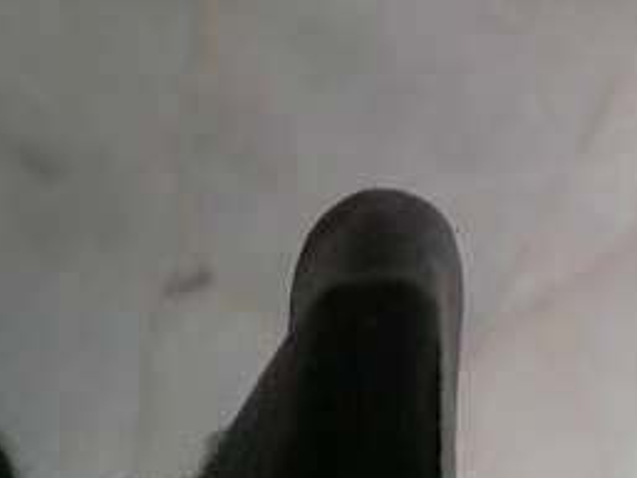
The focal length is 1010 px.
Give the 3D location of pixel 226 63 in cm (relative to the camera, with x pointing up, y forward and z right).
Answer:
(11.3, 65.0, -5.8)

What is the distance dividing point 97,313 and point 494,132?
0.917 feet

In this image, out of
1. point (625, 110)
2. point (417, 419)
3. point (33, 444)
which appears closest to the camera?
point (417, 419)

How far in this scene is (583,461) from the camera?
2.055 feet

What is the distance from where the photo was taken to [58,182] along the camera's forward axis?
67.0 cm

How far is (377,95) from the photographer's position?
2.087 feet

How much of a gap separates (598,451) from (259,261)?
248 millimetres

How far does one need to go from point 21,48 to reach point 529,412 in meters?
0.40

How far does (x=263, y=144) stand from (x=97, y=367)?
0.586 ft

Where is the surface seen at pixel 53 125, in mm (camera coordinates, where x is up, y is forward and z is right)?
(74, 670, -169)

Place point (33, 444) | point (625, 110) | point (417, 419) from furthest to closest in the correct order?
point (33, 444) → point (625, 110) → point (417, 419)

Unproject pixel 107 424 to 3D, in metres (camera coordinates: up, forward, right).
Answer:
(-0.118, 0.672, -0.132)

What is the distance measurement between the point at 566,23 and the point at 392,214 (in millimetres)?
572

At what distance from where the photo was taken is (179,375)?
662mm

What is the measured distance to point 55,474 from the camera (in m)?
0.68

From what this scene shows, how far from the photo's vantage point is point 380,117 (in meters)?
0.64

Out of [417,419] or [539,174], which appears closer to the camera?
[417,419]

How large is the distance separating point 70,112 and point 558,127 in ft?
1.03

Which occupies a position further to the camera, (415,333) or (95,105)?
(95,105)

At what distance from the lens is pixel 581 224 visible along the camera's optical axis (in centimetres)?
61.9

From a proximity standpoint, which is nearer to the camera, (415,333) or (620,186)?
(415,333)

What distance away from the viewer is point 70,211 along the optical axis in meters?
0.67

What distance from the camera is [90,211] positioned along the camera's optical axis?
66.8 cm
